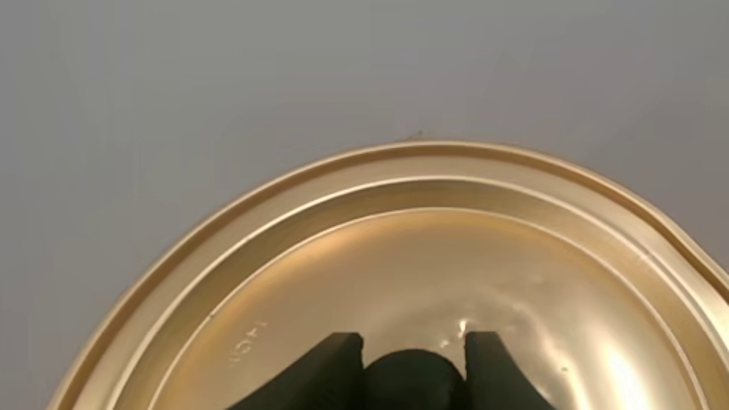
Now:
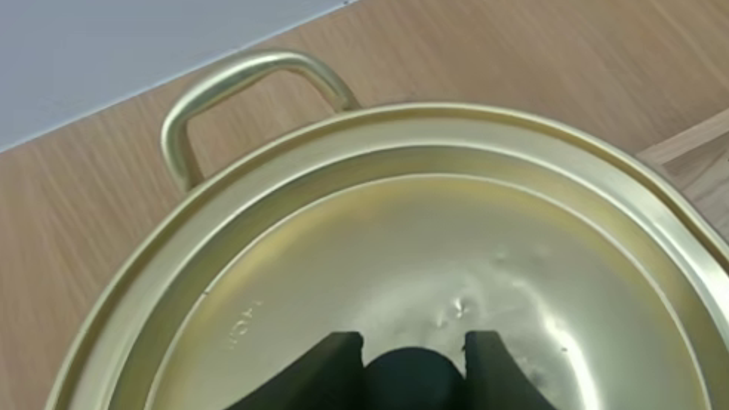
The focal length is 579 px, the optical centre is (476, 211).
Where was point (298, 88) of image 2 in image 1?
hidden
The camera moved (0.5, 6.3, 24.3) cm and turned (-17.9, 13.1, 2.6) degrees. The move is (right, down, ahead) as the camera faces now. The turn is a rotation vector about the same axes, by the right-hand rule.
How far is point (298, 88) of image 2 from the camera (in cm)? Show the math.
Same point in image 1: hidden, so can't triangulate
Estimated depth ≈ 26.2 cm
